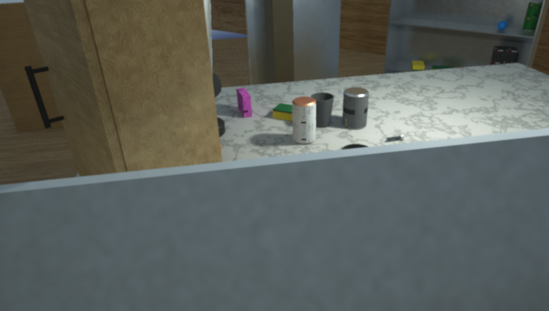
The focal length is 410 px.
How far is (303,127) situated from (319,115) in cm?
11.8

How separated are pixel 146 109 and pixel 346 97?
2.424ft

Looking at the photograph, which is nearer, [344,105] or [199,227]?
[199,227]

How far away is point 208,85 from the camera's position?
628 mm

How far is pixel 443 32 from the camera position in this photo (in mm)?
2245

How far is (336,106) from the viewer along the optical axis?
139.0 centimetres

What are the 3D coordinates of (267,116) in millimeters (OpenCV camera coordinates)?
(-25, -129, 1339)

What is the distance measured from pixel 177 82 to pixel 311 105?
564 millimetres

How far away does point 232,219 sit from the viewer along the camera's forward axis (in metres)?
0.563

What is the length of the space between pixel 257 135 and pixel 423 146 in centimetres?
71.1

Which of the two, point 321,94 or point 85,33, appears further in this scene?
point 321,94

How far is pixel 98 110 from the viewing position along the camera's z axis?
0.547 m

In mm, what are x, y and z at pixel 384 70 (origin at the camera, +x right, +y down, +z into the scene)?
(648, -496, 2383)

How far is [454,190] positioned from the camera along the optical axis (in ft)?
1.952

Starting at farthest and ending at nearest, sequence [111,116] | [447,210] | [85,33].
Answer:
[447,210]
[111,116]
[85,33]

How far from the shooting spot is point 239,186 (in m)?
0.539

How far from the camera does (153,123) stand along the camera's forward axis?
1.937 ft

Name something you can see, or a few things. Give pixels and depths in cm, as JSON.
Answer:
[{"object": "can", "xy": [355, 107], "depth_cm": 119.0}, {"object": "box", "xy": [244, 102], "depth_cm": 130.9}, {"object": "cup", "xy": [323, 109], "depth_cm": 120.6}]
